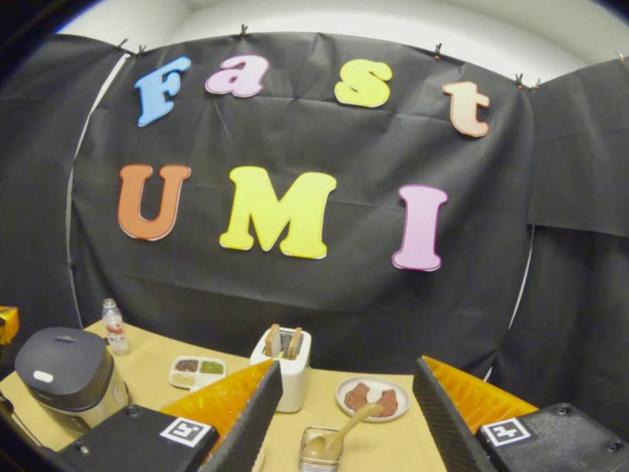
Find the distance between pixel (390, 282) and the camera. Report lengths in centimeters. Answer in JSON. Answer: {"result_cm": 83.2}
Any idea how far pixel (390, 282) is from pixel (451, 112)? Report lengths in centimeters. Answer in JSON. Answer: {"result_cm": 75.0}
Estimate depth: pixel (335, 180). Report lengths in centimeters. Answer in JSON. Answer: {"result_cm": 87.2}
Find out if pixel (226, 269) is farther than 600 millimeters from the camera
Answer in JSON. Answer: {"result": true}
